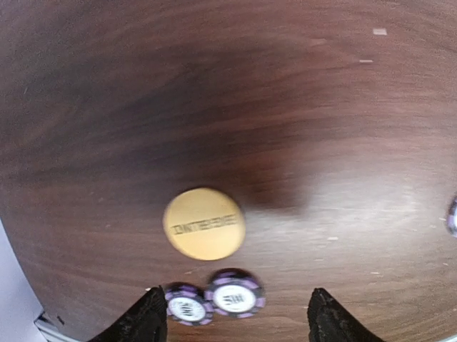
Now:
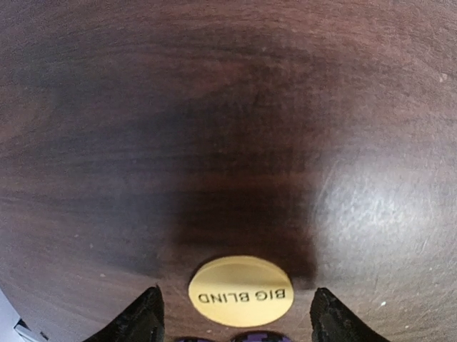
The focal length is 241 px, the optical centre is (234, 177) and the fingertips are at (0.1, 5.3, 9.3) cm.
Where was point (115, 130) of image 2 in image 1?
[116, 113]
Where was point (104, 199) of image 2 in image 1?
[109, 159]
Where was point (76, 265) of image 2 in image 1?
[88, 221]
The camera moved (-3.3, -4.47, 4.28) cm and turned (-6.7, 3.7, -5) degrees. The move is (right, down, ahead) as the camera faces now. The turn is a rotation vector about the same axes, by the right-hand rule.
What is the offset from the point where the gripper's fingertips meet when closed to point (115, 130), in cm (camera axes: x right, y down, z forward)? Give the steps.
Same point in image 1: (116, 113)
Lens distortion: too large to triangulate
Estimated depth ≈ 7.9 cm
Right of the camera ≈ -4.3 cm
Down from the camera ≈ -1.7 cm
Offset = (right, down, depth) − fingertips = (-4.3, -1.7, 7.9) − (0.1, 5.3, 9.3) = (-4.4, -7.0, -1.4) cm
Is that point where the fingertips would close? no
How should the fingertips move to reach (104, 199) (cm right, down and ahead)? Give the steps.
Same point in image 1: (109, 159)
Lens distortion: too large to triangulate
Estimated depth ≈ 9.1 cm
Right of the camera ≈ -5.5 cm
Down from the camera ≈ 0.9 cm
Offset = (right, down, depth) − fingertips = (-5.5, 0.9, 9.1) − (0.1, 5.3, 9.3) = (-5.6, -4.4, -0.2) cm
Is that point where the fingertips would close? no
